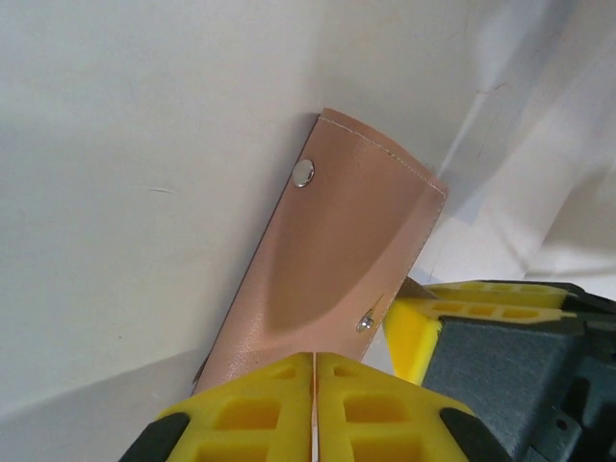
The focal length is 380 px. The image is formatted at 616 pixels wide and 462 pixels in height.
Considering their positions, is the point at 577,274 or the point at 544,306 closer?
the point at 544,306

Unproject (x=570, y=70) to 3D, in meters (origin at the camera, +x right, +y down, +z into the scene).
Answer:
(0.175, -0.107, 0.251)

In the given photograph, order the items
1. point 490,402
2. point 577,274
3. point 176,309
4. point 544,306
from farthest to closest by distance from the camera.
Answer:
point 577,274
point 544,306
point 490,402
point 176,309

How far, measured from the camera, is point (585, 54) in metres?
0.26

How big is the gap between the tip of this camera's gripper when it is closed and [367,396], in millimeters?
25

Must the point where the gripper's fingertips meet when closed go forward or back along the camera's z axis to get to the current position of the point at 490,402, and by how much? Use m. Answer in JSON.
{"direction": "forward", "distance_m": 0.020}

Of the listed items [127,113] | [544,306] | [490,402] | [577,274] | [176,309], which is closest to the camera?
[127,113]

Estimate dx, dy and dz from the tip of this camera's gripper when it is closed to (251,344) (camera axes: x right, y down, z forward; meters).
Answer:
(-0.016, -0.006, 0.002)

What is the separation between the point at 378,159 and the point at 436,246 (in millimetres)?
134

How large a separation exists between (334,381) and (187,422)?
28 mm

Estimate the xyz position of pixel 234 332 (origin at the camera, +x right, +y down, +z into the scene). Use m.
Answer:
(-0.019, 0.026, 0.097)

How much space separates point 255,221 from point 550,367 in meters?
0.09

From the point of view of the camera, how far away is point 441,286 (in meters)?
0.17

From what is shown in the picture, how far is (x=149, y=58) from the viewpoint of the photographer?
6.1 centimetres

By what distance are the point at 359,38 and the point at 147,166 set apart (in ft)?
0.20

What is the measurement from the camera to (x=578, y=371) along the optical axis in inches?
4.24

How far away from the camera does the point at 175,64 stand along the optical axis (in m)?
0.06

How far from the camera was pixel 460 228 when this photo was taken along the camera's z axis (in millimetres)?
227

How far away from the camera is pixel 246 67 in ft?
0.24

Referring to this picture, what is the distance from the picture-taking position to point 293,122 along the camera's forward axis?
3.55 inches

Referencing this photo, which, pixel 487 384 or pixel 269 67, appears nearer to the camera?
pixel 269 67

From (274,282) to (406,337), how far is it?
66 millimetres

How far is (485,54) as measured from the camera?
0.488ft

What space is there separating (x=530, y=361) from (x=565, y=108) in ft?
0.86

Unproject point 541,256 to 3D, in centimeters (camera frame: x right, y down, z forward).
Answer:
(38.5, 4.3, 62.0)

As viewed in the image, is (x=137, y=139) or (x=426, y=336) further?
(x=426, y=336)

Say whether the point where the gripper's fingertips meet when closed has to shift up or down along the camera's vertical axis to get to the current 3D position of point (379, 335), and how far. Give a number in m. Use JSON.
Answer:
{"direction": "down", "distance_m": 0.022}
